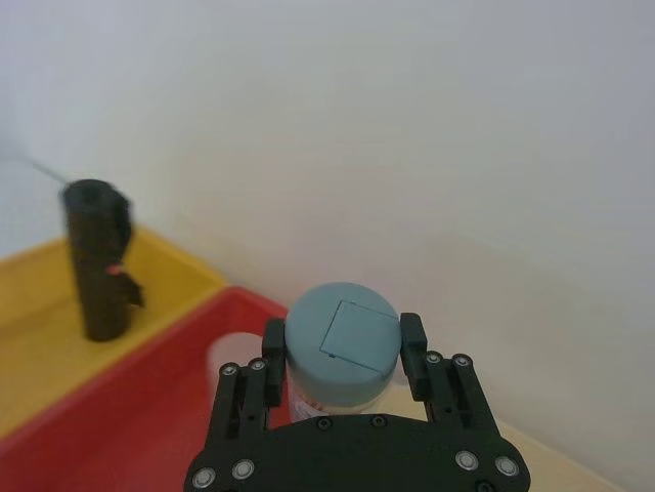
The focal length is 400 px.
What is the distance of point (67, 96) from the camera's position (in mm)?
536

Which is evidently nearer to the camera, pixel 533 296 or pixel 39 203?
pixel 533 296

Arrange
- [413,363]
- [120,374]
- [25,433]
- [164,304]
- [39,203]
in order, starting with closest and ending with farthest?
[413,363], [25,433], [120,374], [164,304], [39,203]

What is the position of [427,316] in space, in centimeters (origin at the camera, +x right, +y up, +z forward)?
(9.6, -6.8, 38.9)

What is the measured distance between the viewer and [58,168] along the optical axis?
62.8 cm

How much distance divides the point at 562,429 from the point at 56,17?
2.319ft

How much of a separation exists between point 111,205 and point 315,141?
0.18 metres

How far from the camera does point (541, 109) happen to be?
0.27m

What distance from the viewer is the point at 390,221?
36.6 centimetres

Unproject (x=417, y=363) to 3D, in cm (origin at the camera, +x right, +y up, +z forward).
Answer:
(3.3, -4.4, 15.0)

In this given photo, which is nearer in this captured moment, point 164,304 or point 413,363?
point 413,363

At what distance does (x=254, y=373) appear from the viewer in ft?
0.48

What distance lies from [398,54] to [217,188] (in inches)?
9.89

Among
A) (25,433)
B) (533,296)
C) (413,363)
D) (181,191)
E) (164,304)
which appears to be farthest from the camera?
(181,191)

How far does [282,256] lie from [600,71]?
0.32 metres

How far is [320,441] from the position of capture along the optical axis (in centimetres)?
10.6

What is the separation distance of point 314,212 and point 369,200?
64 mm

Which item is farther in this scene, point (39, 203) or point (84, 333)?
point (39, 203)

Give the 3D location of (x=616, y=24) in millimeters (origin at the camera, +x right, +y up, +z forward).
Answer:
(170, 131, 236)

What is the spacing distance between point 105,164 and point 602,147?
0.57 metres

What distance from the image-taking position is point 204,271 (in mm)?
409

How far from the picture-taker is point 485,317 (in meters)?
0.36

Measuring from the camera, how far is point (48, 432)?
0.26 m
